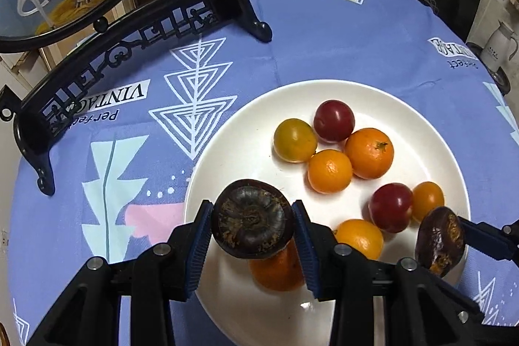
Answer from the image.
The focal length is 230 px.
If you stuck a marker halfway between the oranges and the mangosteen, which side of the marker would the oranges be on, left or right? Right.
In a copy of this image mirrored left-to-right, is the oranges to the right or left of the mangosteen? Left.
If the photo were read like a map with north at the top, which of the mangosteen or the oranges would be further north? The oranges.
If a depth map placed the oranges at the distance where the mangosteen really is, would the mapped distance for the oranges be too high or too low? Too low.
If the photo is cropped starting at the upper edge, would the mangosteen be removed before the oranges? No.
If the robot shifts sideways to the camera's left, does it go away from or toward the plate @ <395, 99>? Away from.
